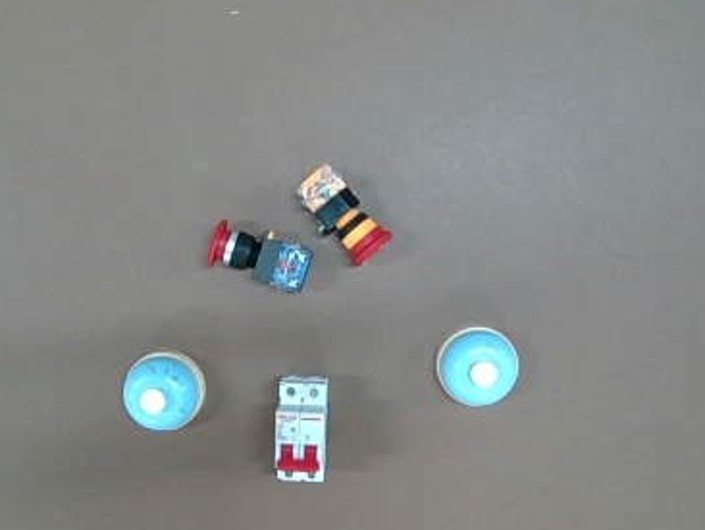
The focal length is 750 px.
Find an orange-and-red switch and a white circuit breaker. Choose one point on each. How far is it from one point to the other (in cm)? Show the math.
Orange-and-red switch: pixel (343, 216), depth ≈ 57.2 cm
White circuit breaker: pixel (299, 428), depth ≈ 54.7 cm
Gap in the image plane ≈ 16.1 cm
Depth gap = 57.2 - 54.7 = 2.5 cm
Distance = √(gap in the image plane² + depth gap²) = √(16.1² + 2.5²) = 16.3 cm
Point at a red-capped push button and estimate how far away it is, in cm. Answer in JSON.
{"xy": [264, 255], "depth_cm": 57.1}
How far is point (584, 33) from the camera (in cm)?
57.4
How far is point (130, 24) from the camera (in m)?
0.586
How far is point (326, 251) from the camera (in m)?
0.599
